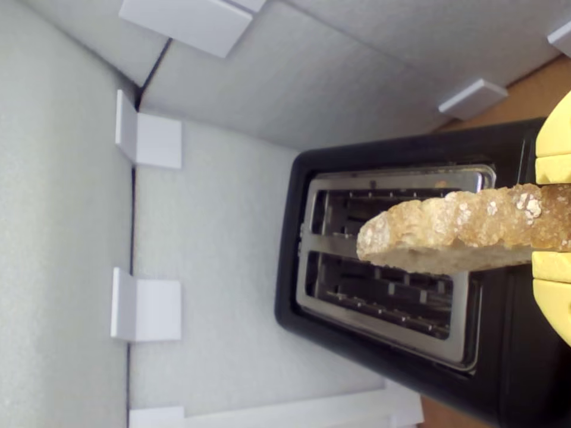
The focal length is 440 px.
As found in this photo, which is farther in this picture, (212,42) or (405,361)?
(212,42)

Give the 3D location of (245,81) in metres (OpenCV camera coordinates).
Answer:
(-0.054, -0.177, 0.599)

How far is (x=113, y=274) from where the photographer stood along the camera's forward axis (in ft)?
1.680

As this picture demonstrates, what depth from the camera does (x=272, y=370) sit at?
23.32 inches

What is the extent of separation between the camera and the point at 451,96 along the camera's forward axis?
0.628m

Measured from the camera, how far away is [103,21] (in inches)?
19.93

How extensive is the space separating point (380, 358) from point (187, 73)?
421 millimetres

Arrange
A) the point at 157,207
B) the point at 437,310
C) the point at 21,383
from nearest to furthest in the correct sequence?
the point at 21,383
the point at 437,310
the point at 157,207

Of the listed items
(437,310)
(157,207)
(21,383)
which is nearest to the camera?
(21,383)

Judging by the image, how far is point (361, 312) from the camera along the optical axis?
0.479 metres

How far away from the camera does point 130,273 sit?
0.550m

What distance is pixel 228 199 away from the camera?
2.128ft

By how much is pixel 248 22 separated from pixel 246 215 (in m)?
0.264

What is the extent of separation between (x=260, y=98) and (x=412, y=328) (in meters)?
0.378

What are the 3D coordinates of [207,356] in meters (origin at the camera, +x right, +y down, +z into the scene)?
(-0.098, 0.181, 0.559)

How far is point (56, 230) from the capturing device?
44.7 cm

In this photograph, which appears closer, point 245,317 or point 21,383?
point 21,383

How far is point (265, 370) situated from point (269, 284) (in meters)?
0.117

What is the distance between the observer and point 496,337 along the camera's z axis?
340 millimetres

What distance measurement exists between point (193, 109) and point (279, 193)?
0.178 m

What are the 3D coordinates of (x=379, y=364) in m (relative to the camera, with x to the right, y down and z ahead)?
(0.094, 0.151, 0.438)

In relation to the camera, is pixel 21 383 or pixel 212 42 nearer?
pixel 21 383

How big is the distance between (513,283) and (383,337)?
14.9cm
